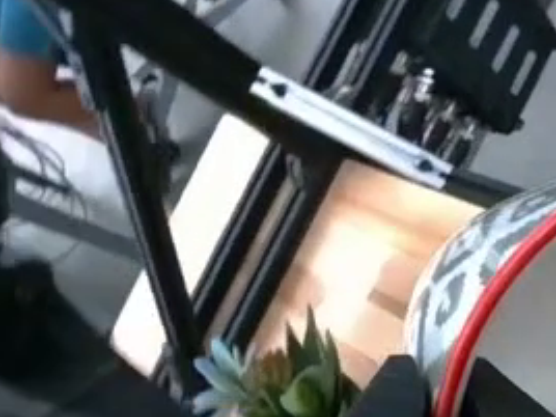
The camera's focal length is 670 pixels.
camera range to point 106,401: 7 in.
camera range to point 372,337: 18 in.
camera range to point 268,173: 21 in.
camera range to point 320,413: 15 in.
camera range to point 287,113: 19 in.
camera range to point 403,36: 21 in.
